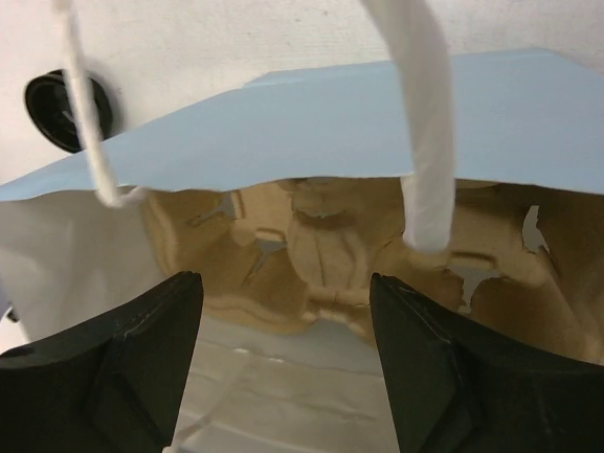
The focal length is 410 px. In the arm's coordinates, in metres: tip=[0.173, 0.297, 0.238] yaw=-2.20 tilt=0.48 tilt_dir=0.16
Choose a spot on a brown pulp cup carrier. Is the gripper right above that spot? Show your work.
Brown pulp cup carrier: pixel (319, 229)
Spot straight below the gripper: (303, 210)
Error right in the picture ≈ 0.009 m
Error up in the picture ≈ -0.005 m
Picture right, in the arm's axes = (cos(yaw), sin(yaw)) = (cos(-2.20), sin(-2.20)) = (-0.589, -0.808)
Picture up, in the arm's axes = (-sin(yaw), cos(yaw)) = (0.808, -0.589)
Move = error right * picture right + error up * picture up = 0.009 * (-0.589, -0.808) + (-0.005) * (0.808, -0.589) = (-0.009, -0.004) m
Target = tip + move = (0.173, 0.297) + (-0.009, -0.004) = (0.164, 0.293) m
Distance to move = sqrt((-0.009)^2 + (-0.004)^2) = 0.010 m
Lined up (within 0.02 m)? 0.010 < 0.02, so yes
